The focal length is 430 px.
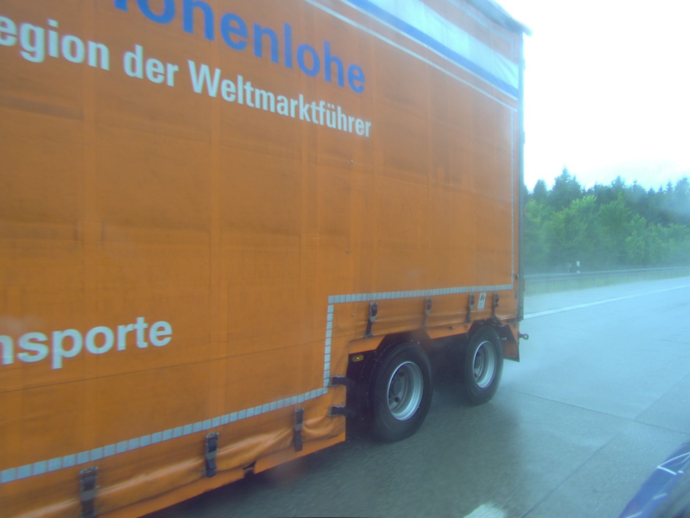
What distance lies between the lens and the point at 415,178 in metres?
3.45

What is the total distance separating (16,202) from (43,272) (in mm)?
299

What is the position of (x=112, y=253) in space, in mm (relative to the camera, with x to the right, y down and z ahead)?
(-1111, -25, 2000)

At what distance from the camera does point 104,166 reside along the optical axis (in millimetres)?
1972

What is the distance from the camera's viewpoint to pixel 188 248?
224cm

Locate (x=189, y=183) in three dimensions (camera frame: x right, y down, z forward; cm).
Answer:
(-83, -39, 225)

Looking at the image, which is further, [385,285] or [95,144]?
[385,285]

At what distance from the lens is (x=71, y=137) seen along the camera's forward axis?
6.16 feet

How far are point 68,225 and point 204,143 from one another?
780 millimetres

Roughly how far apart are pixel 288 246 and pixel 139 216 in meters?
0.88

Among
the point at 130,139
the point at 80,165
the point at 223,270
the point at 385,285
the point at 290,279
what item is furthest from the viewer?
the point at 385,285

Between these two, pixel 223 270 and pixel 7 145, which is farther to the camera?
pixel 223 270

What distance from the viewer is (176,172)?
2.20m

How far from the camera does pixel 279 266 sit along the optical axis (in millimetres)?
2616

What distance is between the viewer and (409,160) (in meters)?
3.37

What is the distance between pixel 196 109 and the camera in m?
2.24

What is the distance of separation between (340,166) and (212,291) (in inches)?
48.0

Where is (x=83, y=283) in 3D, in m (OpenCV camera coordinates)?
(-1.19, 0.11, 1.91)

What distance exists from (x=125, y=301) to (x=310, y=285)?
112 centimetres

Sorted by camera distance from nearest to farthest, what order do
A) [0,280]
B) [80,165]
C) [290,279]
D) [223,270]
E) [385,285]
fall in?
[0,280] < [80,165] < [223,270] < [290,279] < [385,285]

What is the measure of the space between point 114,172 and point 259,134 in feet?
2.74

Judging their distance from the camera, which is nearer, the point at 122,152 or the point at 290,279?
the point at 122,152

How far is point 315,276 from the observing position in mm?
2798
